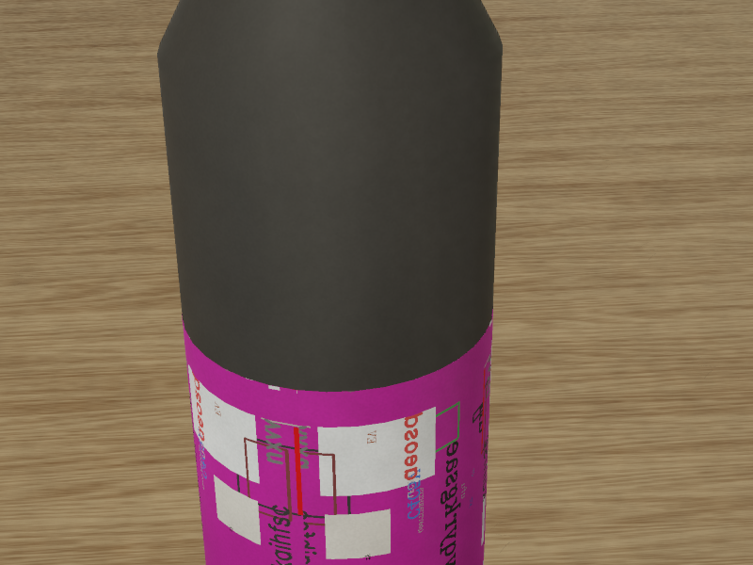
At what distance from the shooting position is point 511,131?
290.6 centimetres

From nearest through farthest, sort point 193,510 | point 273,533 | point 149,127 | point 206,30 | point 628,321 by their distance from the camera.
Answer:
1. point 206,30
2. point 273,533
3. point 193,510
4. point 628,321
5. point 149,127

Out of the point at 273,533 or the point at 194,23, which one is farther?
the point at 273,533

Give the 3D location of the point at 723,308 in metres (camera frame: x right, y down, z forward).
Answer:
(0.570, 0.043, 2.301)

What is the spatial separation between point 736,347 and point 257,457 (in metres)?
1.918

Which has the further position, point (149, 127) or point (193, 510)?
point (149, 127)

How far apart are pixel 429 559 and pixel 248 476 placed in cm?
5.9

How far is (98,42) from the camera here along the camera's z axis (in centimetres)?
336.8

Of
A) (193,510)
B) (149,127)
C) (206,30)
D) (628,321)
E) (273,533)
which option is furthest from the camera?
(149,127)

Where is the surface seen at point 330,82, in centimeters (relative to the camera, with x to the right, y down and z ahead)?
(-1.0, -4.6, 32.1)

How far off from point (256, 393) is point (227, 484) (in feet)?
0.128

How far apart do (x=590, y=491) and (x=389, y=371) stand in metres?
1.590

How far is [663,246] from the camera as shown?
2.482 metres

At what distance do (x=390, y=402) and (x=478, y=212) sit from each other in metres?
0.055

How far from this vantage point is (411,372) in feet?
1.192

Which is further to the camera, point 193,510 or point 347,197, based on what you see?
point 193,510

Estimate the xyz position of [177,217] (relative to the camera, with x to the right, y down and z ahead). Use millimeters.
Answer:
(-52, -17, 365)

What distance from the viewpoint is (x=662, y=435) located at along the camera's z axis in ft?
6.585

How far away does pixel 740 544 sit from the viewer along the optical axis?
5.925ft

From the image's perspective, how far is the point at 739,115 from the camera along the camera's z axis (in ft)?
9.722

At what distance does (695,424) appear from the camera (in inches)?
79.90

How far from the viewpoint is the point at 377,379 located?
36.0 centimetres

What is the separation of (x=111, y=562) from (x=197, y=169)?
152.5 centimetres
